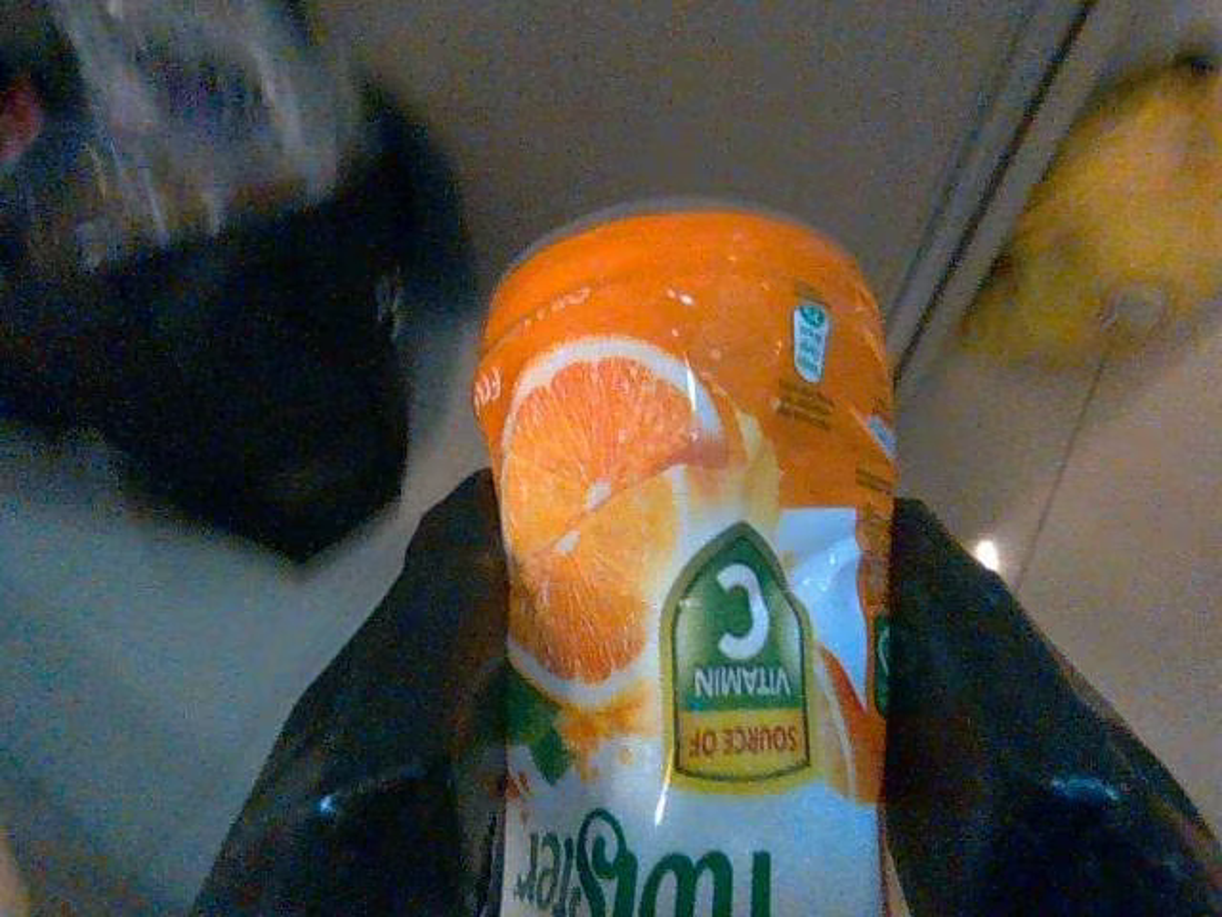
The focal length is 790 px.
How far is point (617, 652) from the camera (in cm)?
7.2
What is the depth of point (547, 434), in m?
0.079
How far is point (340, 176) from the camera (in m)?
0.615
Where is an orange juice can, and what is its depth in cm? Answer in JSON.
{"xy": [684, 377], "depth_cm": 7.5}
